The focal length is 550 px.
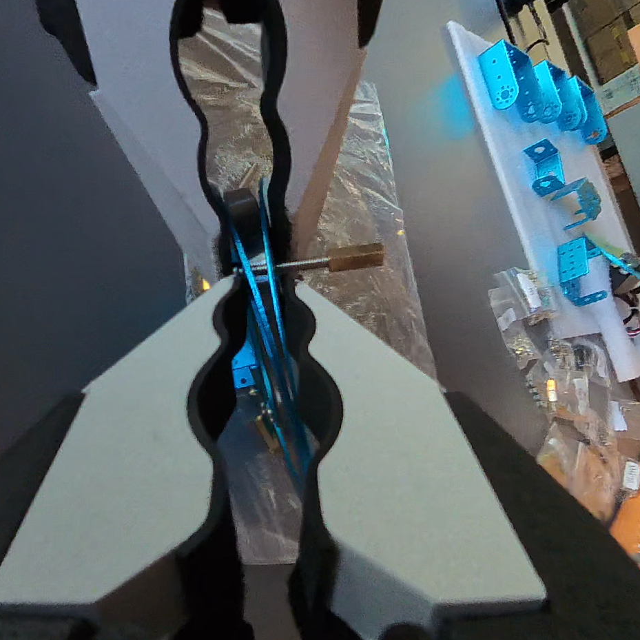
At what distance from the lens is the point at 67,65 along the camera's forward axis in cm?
23.7

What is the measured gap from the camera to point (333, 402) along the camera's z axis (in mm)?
95

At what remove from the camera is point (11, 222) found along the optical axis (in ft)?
0.65

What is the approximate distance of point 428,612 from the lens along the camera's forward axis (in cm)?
6.3

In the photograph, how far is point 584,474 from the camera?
0.43 meters

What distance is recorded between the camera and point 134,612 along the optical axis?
0.06 metres

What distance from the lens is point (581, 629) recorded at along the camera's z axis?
62mm
